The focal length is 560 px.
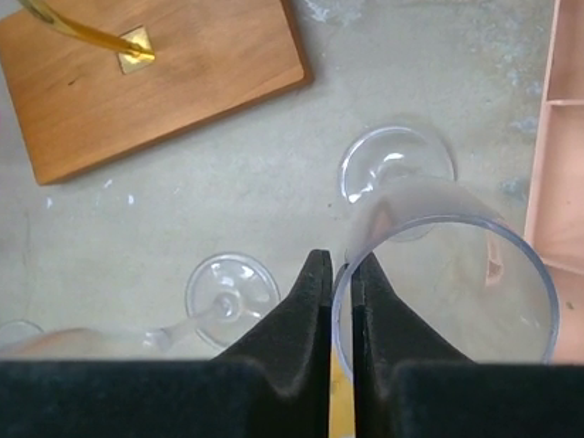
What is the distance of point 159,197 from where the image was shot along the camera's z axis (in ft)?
1.305

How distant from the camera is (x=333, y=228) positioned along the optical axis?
354mm

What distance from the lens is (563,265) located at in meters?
0.257

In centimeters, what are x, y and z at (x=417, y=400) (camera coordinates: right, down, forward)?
(0.8, 1.1, 3.4)

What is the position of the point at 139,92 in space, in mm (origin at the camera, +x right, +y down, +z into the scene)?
(-99, -83, 373)

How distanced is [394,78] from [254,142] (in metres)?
0.100

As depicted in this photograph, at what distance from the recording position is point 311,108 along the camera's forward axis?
0.352 metres

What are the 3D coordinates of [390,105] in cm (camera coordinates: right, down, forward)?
(6.0, -6.9, 33.4)

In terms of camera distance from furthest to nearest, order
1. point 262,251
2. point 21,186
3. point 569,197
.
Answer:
point 21,186 > point 262,251 > point 569,197

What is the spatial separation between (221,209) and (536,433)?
0.356 metres

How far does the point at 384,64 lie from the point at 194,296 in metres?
0.202

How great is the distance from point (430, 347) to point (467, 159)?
0.845 feet

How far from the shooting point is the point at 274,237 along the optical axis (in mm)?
370

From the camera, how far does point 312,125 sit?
1.158 feet

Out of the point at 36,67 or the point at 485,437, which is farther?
the point at 36,67

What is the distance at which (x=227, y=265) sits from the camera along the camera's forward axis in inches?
15.13

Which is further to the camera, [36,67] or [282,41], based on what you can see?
[36,67]

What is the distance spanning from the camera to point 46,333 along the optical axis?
44.6 centimetres

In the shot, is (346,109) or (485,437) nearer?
(485,437)

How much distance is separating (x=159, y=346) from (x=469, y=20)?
301mm

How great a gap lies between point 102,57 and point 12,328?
227 mm

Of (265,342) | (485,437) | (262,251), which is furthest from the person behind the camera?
(262,251)

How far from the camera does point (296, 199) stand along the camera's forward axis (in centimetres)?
36.2
